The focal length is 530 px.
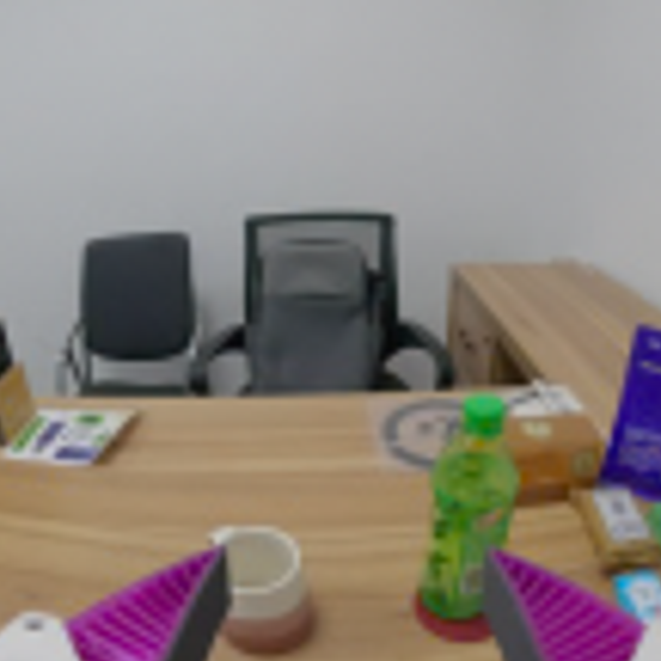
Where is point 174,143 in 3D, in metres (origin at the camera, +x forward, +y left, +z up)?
(1.619, 0.511, 0.609)

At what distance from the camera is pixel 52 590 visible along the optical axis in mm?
421

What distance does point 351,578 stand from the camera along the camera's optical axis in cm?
45.6

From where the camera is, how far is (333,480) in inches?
23.62

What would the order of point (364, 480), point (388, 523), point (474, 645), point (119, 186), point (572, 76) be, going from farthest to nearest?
point (119, 186) > point (572, 76) > point (364, 480) > point (388, 523) > point (474, 645)

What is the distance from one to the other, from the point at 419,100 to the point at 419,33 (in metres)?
0.233

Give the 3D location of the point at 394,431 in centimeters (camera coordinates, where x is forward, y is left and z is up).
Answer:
(69.9, -8.5, -13.4)

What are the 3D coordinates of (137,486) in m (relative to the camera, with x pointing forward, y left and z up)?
(0.587, 0.230, -0.183)

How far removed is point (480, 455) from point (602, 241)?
4.388 feet

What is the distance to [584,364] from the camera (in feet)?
2.846

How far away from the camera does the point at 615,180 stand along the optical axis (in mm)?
1319

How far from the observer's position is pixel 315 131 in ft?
5.346

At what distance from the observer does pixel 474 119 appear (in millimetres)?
1630

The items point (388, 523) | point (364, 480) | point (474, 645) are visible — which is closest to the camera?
point (474, 645)

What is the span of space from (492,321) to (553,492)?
0.627 m

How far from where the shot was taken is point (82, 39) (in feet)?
4.804

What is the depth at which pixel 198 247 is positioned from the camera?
1743 mm

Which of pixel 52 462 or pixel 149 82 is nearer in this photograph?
pixel 52 462

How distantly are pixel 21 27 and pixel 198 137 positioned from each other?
84.2cm

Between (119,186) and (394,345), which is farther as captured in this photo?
(119,186)

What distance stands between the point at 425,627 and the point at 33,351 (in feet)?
6.242

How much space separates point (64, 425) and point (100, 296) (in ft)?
3.166

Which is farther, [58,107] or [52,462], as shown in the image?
[58,107]
